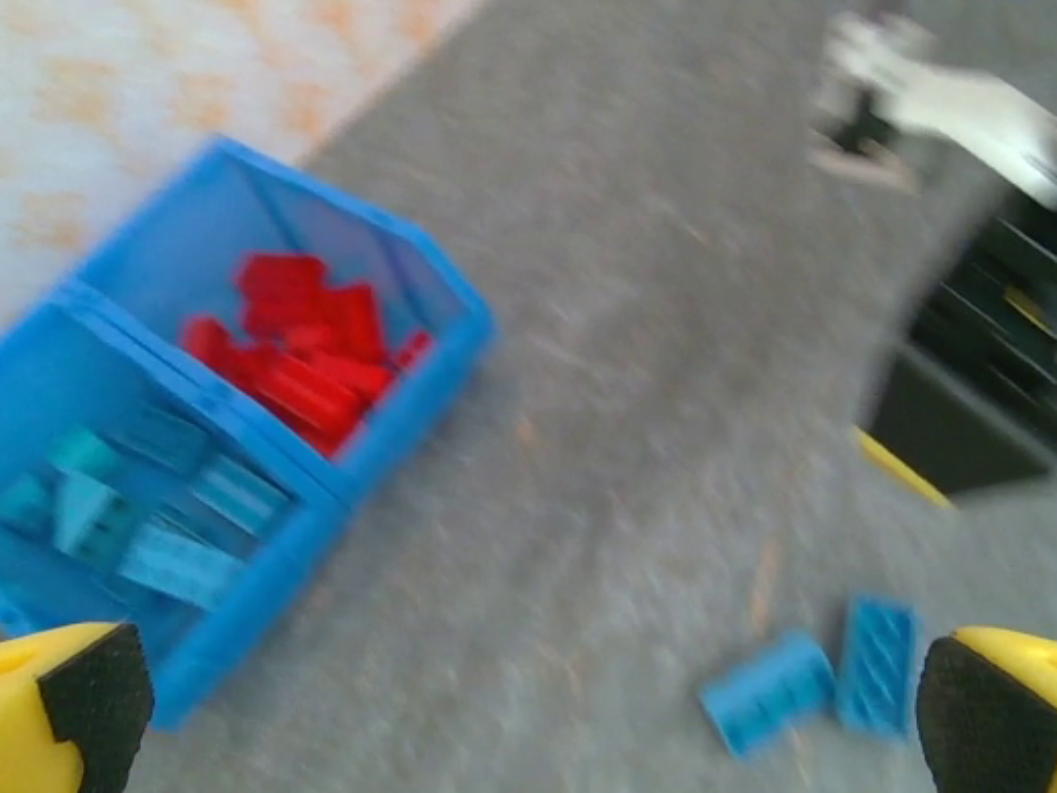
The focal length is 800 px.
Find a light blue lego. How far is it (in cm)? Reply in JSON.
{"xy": [781, 688], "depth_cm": 38.9}
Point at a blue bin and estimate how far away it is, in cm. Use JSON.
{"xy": [92, 357], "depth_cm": 54.7}
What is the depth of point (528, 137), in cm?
67.3
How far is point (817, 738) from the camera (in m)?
0.401
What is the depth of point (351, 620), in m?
0.480
